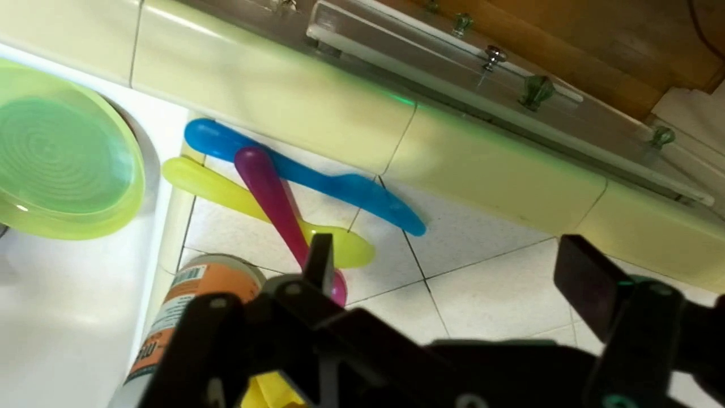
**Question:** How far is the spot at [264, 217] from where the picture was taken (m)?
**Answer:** 0.291

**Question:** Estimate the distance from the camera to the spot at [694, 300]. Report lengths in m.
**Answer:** 0.373

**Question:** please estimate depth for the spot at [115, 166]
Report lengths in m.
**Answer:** 0.393

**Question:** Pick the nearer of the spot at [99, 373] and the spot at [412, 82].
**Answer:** spot at [412, 82]

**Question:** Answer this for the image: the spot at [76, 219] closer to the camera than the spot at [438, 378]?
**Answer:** No

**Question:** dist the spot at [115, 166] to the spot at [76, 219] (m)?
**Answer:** 0.082

